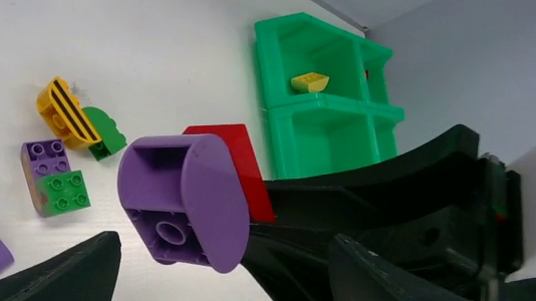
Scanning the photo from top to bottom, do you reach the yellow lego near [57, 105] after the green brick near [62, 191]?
no

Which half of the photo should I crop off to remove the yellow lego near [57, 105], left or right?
left

